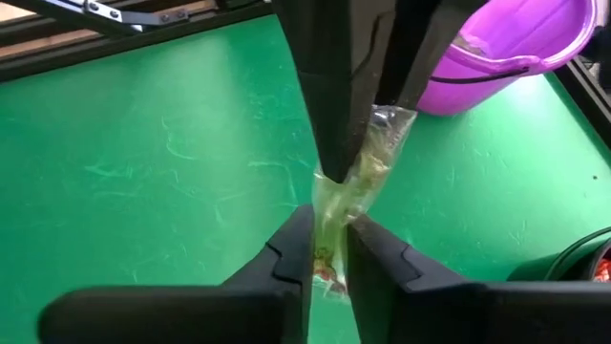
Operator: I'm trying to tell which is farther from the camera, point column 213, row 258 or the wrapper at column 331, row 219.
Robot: Point column 213, row 258.
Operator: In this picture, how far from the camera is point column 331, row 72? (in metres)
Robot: 0.084 metres.
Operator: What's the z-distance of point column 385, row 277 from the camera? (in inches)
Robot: 2.5 inches.
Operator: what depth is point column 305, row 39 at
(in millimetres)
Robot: 87 millimetres.
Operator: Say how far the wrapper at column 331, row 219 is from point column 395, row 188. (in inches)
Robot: 9.9 inches.
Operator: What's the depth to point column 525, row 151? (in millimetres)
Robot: 361 millimetres.
